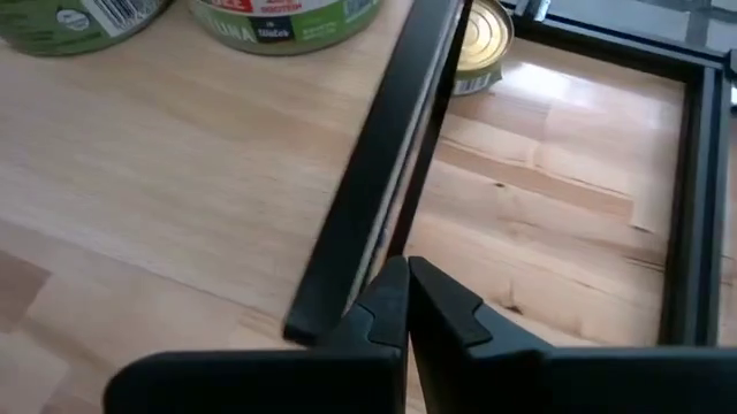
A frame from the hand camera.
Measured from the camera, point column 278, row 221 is 10.7 inches away.
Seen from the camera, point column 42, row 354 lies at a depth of 9.5 inches.
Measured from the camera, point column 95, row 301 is 10.0 inches away.
